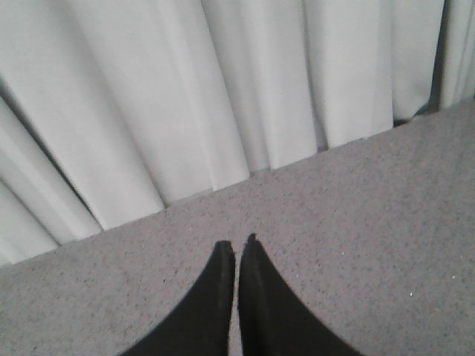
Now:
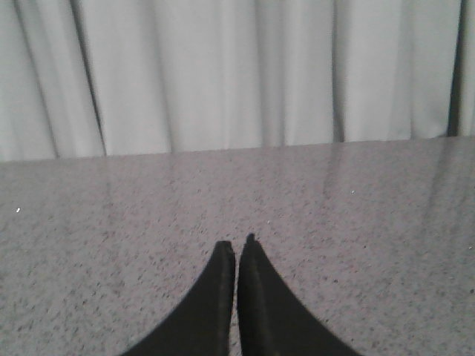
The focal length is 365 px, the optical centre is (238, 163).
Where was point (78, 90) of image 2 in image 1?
[56, 194]
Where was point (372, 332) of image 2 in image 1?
out of view
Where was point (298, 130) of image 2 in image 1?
[282, 153]
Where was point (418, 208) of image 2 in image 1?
[404, 266]
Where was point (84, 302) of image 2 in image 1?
out of view
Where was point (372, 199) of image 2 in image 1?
[362, 257]
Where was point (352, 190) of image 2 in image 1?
[344, 246]
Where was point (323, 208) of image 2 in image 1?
[320, 283]
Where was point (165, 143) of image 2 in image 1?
[157, 202]
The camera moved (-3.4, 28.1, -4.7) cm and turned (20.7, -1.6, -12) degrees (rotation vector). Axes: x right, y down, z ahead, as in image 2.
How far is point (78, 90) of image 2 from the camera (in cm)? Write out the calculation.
Match in image 1: (56, 194)
Lens distortion: small
Without the rotation = (56, 194) rotated by (-20.7, 1.6, 12) degrees = (37, 292)
Shift in y = 292 − 90 = 202 px
Pixels from centre = 292 − 163 = 129 px
Depth = (focal length × move down − pixels from centre × move ahead) / shift = (365 × 28.1 − 129 × (-4.7)) / 202 = (10256.5 − (-606.3)) / 202 = 10862.8 / 202 = 53.8 cm
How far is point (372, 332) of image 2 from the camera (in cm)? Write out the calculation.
Match in image 1: out of view, so can't triangulate
Depth ≈ 26.3 cm
